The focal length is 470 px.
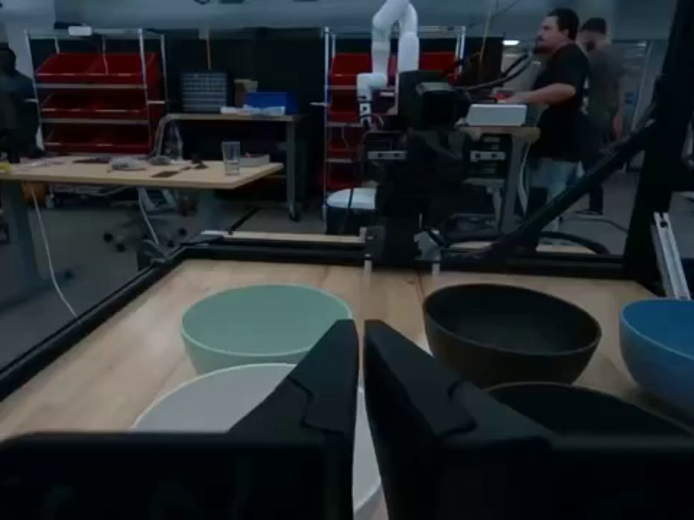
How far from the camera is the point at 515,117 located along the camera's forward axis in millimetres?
2282

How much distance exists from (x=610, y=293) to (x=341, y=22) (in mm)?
4761

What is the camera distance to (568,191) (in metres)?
0.736

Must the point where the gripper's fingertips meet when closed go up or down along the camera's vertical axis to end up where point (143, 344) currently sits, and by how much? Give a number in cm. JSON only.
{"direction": "down", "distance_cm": 7.2}

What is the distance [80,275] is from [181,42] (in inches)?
104.37

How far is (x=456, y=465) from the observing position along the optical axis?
5.5 centimetres

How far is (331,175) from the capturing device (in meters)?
4.607

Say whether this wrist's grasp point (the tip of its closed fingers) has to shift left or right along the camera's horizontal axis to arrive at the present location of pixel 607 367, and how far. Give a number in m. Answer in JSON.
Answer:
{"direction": "right", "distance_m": 0.267}

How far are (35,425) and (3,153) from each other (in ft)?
11.011

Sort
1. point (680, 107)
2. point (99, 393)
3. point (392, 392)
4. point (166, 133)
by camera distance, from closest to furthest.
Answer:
point (392, 392), point (99, 393), point (680, 107), point (166, 133)

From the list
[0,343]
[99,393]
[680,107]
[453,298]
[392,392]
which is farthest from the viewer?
[0,343]

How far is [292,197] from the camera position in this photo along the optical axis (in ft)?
14.971

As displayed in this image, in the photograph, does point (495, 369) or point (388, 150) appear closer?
point (495, 369)

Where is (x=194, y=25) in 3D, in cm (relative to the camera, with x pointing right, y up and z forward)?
(-156.9, 241.0, 473.0)

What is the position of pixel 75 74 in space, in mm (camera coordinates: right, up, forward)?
(-2683, 1838, 4487)

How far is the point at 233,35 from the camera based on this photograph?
4.633m

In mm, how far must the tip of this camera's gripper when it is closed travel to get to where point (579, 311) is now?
400

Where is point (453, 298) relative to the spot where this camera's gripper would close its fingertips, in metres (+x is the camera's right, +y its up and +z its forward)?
(0.107, -0.021, 0.394)

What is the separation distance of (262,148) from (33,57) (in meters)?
2.510

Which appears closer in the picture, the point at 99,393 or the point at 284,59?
the point at 99,393

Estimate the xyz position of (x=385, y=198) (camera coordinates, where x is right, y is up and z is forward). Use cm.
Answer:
(5.8, 9.5, 73.0)

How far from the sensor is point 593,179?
2.386 ft

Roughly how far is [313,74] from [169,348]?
4631 mm

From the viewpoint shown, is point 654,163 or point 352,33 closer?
point 654,163

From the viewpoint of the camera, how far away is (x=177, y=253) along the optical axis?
2.579 ft

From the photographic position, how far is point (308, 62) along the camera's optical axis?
4.669 meters

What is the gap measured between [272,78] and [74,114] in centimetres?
200.4
